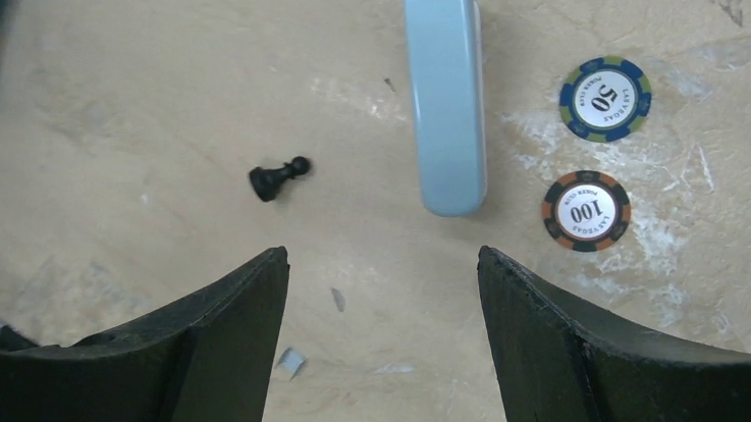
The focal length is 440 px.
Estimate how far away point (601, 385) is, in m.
0.070
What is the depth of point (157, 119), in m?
0.282
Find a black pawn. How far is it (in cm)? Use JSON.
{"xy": [266, 177], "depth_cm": 24.6}
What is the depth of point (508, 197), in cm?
22.6
